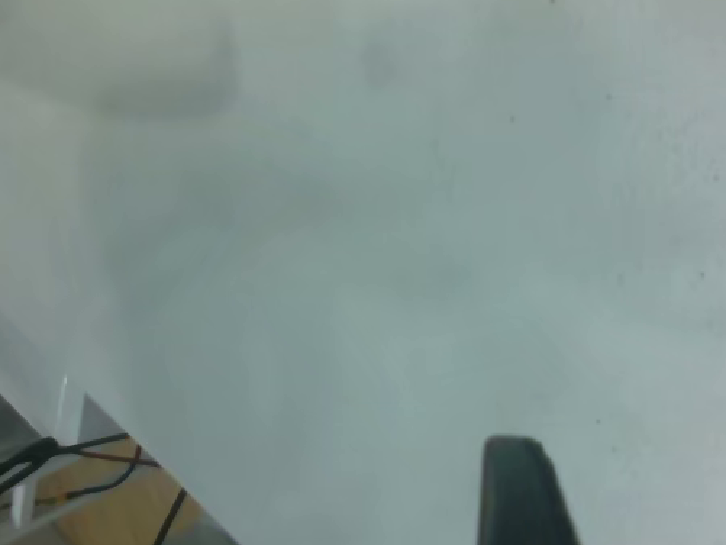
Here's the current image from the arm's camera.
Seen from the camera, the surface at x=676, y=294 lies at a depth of 21.2 centimetres.
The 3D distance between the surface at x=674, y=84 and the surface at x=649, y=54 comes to 0.9 centimetres.
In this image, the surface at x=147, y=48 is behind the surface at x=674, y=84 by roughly 10.7 centimetres.
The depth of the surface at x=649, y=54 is 20.3 centimetres.
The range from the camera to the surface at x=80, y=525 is 304.1 centimetres.
